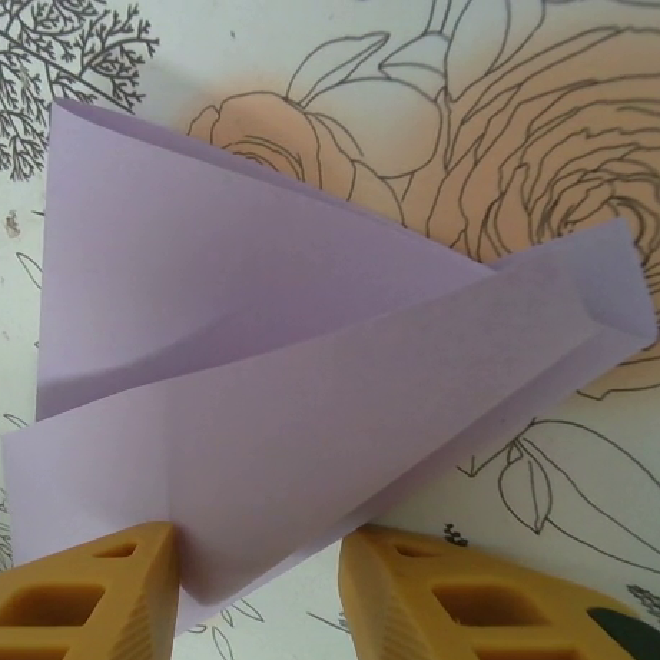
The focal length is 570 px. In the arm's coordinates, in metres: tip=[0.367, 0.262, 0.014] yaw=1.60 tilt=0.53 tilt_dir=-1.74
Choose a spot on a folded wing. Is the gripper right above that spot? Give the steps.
Folded wing: at (281, 371)
Going straight down, the gripper lands at: (269, 548)
Error right in the picture ≈ 0.003 m
Error up in the picture ≈ 0.033 m
Picture right, in the arm's axes = (cos(yaw), sin(yaw)) = (cos(1.60), sin(1.60)) = (-0.029, 1.000)
Picture up, in the arm's axes = (-sin(yaw), cos(yaw)) = (-1.000, -0.029)
Move = error right * picture right + error up * picture up = 0.003 * (-0.029, 1.000) + 0.033 * (-1.000, -0.029) = (-0.033, 0.002) m
New position = tip + move = (0.367, 0.262) + (-0.033, 0.002) = (0.334, 0.264) m
Distance to move = sqrt((-0.033)^2 + 0.002^2) = 0.033 m
Lined up (within 0.02 m)? 0.033 >= 0.02, so no
